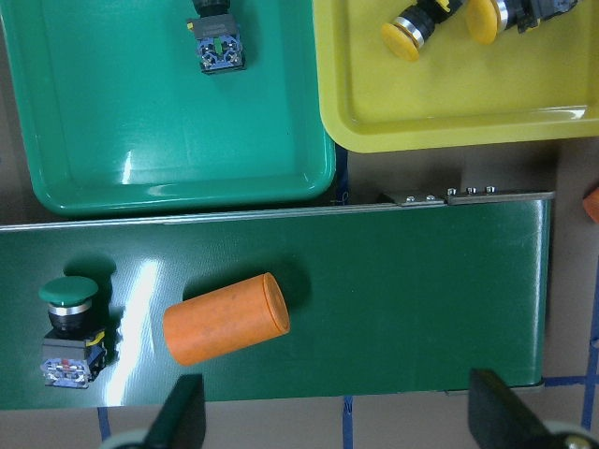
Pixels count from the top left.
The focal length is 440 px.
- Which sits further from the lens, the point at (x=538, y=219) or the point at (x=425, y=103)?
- The point at (x=425, y=103).
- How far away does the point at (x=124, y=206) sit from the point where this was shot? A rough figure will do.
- 37 centimeters.
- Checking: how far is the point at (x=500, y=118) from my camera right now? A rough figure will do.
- 36 centimeters.
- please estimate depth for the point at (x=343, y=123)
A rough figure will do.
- 34 centimeters.
